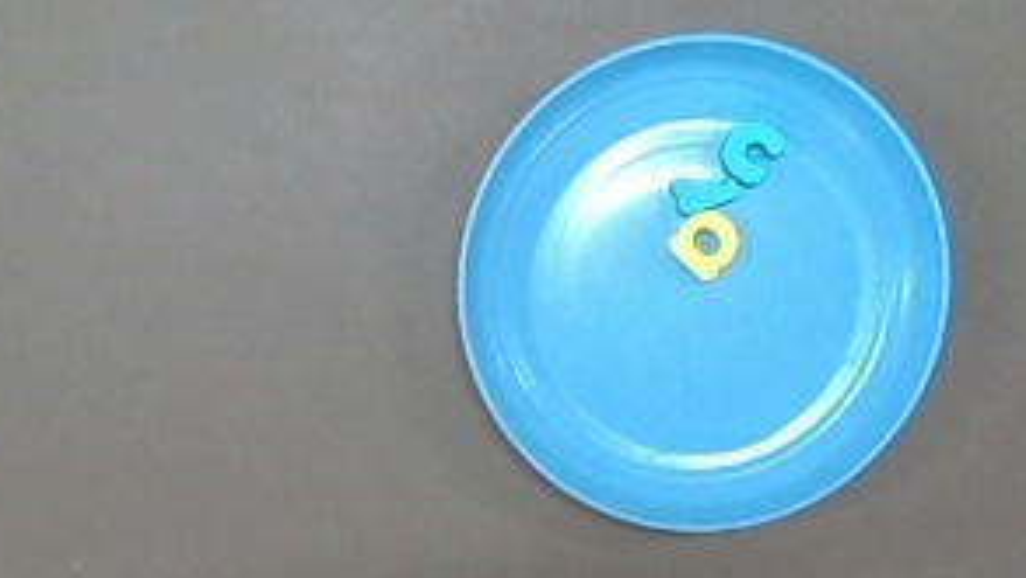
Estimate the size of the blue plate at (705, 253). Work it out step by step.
Actual size ≈ 19.7 cm
Edge pixels: (528, 458), (880, 107)
Apparent size = √((880 − 528)² + (458 − 107)²) = 497 px
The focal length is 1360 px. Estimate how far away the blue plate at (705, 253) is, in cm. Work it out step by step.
Depth = focal length × actual size ÷ apparent size = 1360 × 19.7 ÷ 497 = 53.9 cm
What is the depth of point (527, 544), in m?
0.58
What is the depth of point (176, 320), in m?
0.56
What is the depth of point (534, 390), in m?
0.56
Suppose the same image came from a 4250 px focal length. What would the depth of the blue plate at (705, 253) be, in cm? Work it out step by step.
Depth = focal length × actual size ÷ apparent size = 4250 × 19.7 ÷ 497 = 168.5 cm
